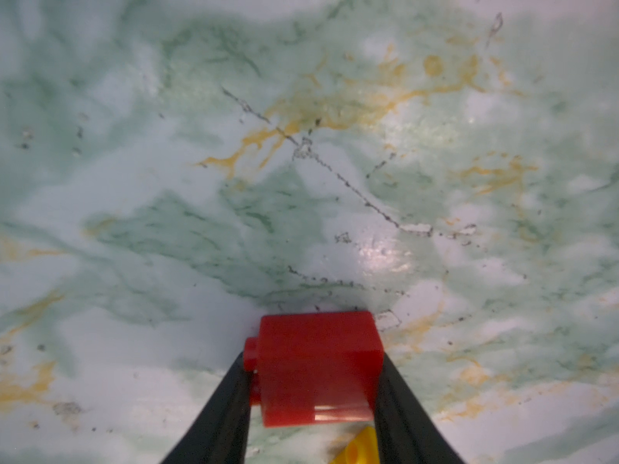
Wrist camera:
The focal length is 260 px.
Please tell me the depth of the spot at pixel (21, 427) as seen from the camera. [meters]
around 0.103 meters
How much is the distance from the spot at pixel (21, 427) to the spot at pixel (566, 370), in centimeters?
around 22.4 centimeters
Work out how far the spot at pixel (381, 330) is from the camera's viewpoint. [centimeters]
around 9.9 centimeters
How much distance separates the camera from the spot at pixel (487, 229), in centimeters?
around 8.5 centimeters
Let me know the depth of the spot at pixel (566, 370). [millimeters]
around 120 millimeters
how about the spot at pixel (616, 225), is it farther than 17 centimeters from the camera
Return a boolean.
false
